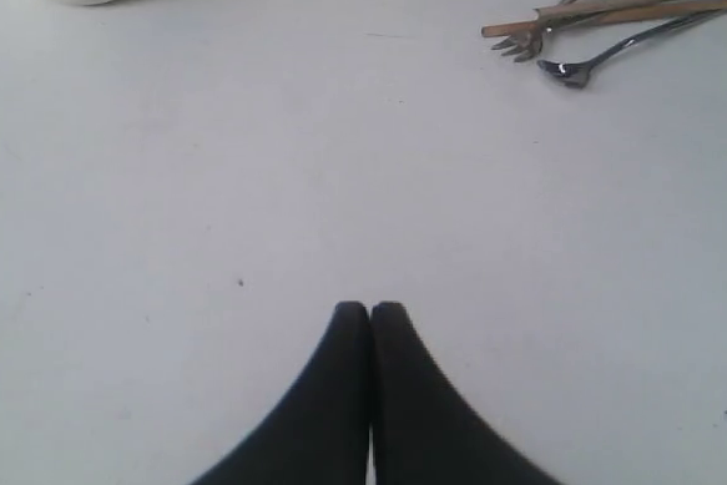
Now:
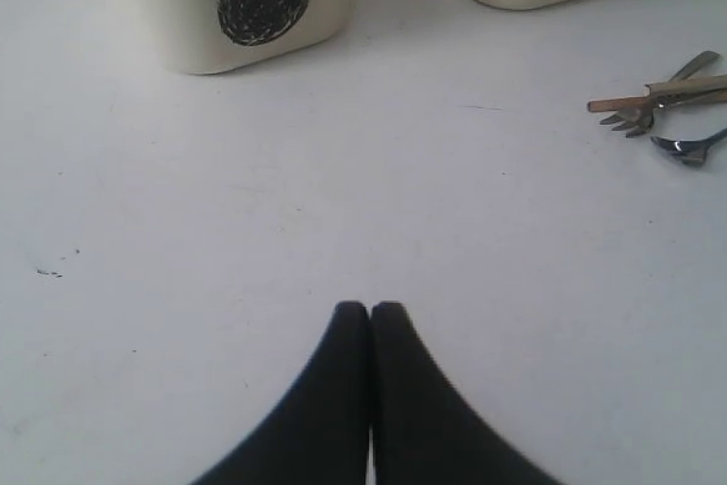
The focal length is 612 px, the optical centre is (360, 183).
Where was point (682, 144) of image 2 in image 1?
[566, 66]
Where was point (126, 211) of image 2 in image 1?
[8, 156]
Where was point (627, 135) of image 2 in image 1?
[516, 59]
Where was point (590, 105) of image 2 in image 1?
[484, 30]
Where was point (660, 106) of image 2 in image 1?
[548, 30]
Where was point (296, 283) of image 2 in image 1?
[194, 221]
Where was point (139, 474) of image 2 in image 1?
[39, 417]
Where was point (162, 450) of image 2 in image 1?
[62, 393]
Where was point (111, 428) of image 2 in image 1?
[7, 376]
